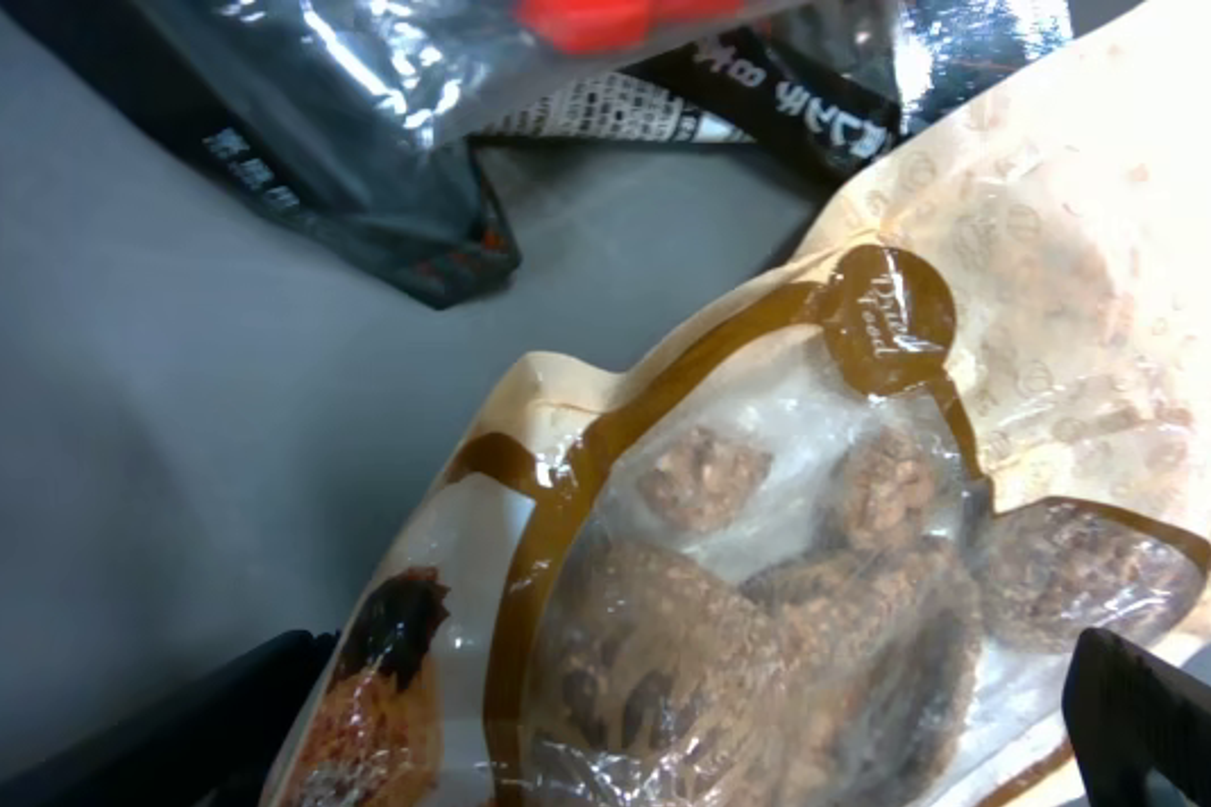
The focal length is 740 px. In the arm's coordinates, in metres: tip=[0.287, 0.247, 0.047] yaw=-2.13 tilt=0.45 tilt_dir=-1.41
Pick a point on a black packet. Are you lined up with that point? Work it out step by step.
Black packet: at (393, 202)
Where the gripper would land: (681, 655)
Error right in the image ~ -0.034 m
Error up in the image ~ 0.060 m
Image right, in the arm's axes = (cos(yaw), sin(yaw)) = (cos(-2.13), sin(-2.13)) = (-0.531, -0.848)
Image up, in the arm's axes = (-sin(yaw), cos(yaw)) = (0.848, -0.531)
Move = error right * image right + error up * image up = -0.034 * (-0.531, -0.848) + 0.060 * (0.848, -0.531) = (0.069, -0.003) m
Goal = tip + move = (0.287, 0.247) + (0.069, -0.003) = (0.356, 0.244) m
Length of the move = sqrt(0.069**2 + (-0.003)**2) = 0.069 m
Lined up (within 0.02 m)? 0.069 >= 0.02, so no
